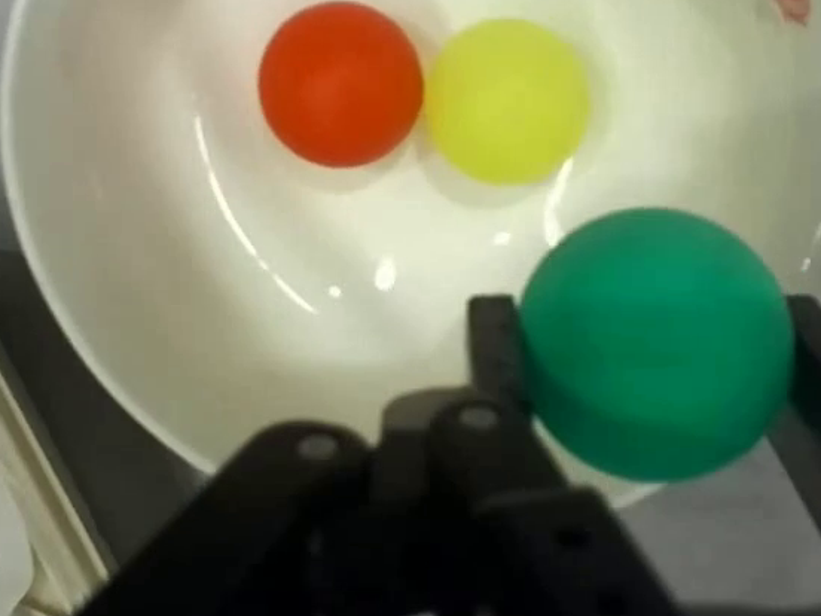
A robot ignoring depth compares the image sizes of the yellow ball at pixel (507, 100) and the green ball at pixel (655, 339). Would it overestimate or underestimate the true size of the green ball at pixel (655, 339) relative to the yellow ball at pixel (507, 100)?
A. overestimate B. underestimate
A. overestimate

Panning a tight window horizontally from the green ball at pixel (655, 339) toward the yellow ball at pixel (507, 100): is that a pan to the left or right?
A. left B. right
A. left

Relative to the green ball at pixel (655, 339), is steering to the left a move away from or toward it?
A. away from B. toward
A. away from

Is it true that the yellow ball at pixel (507, 100) is closer to the camera than the green ball at pixel (655, 339)?
A. yes B. no
B. no

If the yellow ball at pixel (507, 100) should be pushed toward the orange-red ball at pixel (341, 84), do the fingers go on its right or left side in the camera image?
A. left B. right
B. right

